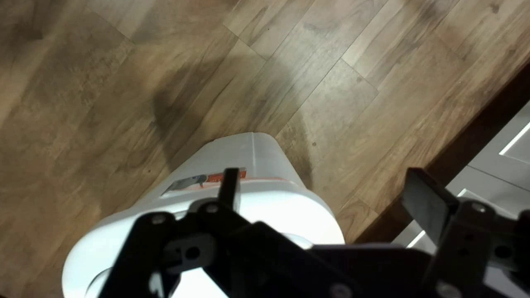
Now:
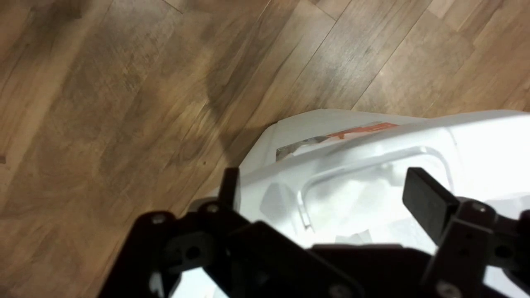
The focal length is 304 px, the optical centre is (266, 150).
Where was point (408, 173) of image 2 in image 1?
on the gripper
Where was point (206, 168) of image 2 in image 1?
[151, 175]
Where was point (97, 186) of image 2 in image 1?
[50, 185]
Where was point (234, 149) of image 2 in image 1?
[176, 161]
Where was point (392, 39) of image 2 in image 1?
[312, 80]
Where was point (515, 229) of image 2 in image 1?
on the gripper
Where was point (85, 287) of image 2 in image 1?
[36, 274]
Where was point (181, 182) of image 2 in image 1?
[128, 186]
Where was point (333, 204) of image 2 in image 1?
hidden
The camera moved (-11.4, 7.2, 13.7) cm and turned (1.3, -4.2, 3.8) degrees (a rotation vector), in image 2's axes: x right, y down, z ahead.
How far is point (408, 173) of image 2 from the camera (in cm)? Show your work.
Match in image 1: it moves with the camera, so can't triangulate
Estimated depth ≈ 15.6 cm
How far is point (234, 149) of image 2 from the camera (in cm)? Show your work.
Match in image 1: (176, 161)
Lens distortion: small
With the camera's turn undone = (176, 161) rotated by (-1.3, 4.2, -3.8) degrees = (201, 173)
Parallax in x = 201 − 234 = -33 px
Pixels from centre = 201 − 266 = -65 px
Depth = (focal length × move right − pixels from centre × move ahead) / parallax = (304 × (-11.4) − (-65) × 13.7) / (-33) = (-3465.6 − (-890.5)) / (-33) = -2575.1 / (-33) = 78.0 cm
